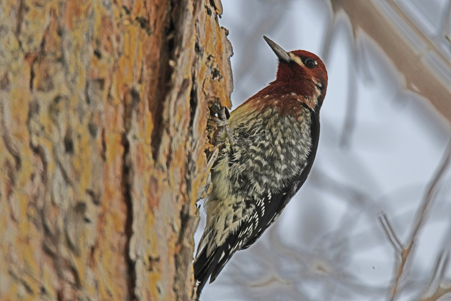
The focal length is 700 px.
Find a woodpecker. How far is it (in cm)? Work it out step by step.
Location: (262, 158)
Edge pixels: (199, 294), (312, 54)
Apparent size = sqrt((312 - 199)^2 + (294 - 54)^2) = 265 px
Actual size: about 18.5 cm
Distance from the camera = focal length * actual size / apparent size = 700 * 18.5 / 265 = 48.9 cm
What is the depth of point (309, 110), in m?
0.512
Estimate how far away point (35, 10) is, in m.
0.320
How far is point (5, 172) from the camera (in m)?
0.307
